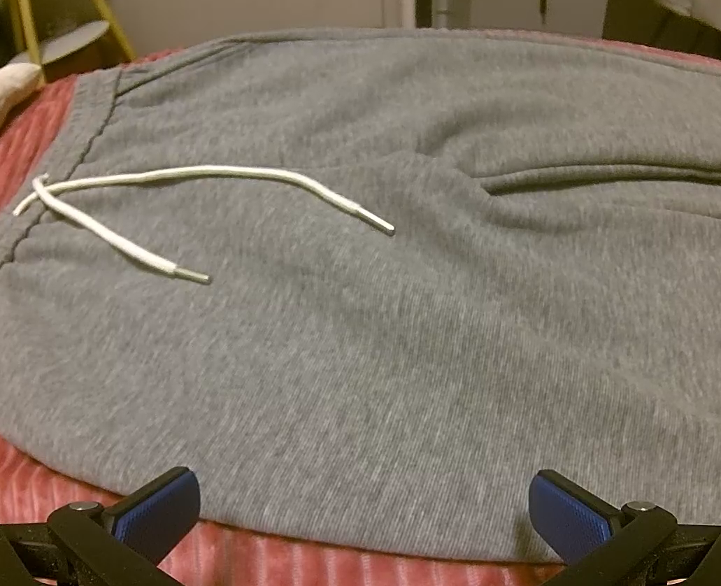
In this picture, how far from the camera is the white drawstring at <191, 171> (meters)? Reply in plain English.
The white drawstring at <191, 171> has a depth from the camera of 0.32 m.
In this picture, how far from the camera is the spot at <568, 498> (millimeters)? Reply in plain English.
The spot at <568, 498> appears at a camera distance of 107 mm.
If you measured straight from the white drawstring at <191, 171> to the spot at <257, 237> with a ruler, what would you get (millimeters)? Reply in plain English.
The 3D distance between the white drawstring at <191, 171> and the spot at <257, 237> comes to 78 mm.
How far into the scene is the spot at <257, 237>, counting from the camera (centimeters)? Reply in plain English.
The spot at <257, 237> lies at roughly 29 cm from the camera.
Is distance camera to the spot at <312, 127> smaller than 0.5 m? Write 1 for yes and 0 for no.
1
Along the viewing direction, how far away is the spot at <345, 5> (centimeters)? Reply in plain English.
The camera sees the spot at <345, 5> at a depth of 185 cm.
